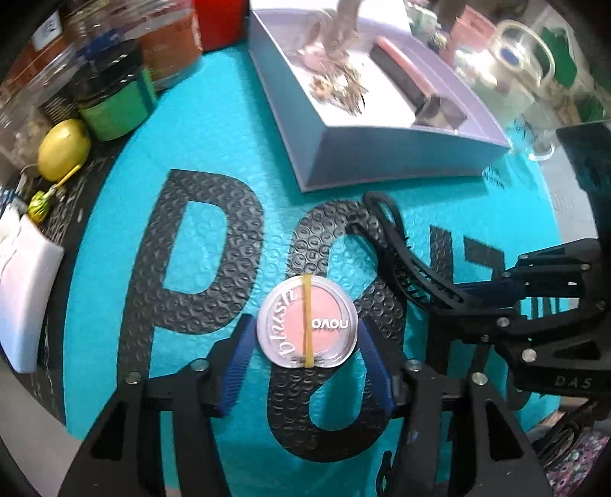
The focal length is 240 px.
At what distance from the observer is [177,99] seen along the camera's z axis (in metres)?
0.16

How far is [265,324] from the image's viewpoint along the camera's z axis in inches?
4.57

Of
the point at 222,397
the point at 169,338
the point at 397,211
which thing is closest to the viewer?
the point at 222,397

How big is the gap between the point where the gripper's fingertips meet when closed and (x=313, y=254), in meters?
0.04

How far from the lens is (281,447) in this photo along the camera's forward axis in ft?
0.34

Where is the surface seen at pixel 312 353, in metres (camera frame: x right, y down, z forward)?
(0.004, 0.049, 0.116)

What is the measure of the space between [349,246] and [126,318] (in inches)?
5.84

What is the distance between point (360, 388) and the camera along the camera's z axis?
12.4cm

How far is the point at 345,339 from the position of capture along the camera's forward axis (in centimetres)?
12.2

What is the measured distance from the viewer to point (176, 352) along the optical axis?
111 mm

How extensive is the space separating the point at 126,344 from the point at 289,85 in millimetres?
189

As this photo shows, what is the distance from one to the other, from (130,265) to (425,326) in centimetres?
19.9

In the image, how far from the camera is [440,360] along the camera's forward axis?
137 millimetres

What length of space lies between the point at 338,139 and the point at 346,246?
66 millimetres

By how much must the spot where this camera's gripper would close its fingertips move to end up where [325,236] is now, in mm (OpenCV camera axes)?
(14, -48, 15)

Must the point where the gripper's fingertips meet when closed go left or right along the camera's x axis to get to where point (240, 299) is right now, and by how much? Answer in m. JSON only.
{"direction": "left", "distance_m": 0.036}

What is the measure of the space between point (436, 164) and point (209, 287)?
19.0cm

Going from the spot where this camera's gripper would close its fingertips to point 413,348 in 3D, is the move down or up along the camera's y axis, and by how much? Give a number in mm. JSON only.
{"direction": "down", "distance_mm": 25}

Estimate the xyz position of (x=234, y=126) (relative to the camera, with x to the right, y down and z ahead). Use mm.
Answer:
(-55, -103, 157)

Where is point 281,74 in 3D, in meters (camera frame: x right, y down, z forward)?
(-0.016, -0.128, 0.126)

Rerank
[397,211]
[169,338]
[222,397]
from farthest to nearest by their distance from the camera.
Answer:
[397,211] → [169,338] → [222,397]

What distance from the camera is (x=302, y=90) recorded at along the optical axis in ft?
0.34

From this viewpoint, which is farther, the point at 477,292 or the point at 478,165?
the point at 478,165

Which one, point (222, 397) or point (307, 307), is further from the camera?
point (307, 307)

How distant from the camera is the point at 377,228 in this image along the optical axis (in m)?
0.15

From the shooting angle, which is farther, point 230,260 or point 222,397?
point 230,260

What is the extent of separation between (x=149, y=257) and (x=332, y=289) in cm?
11.3
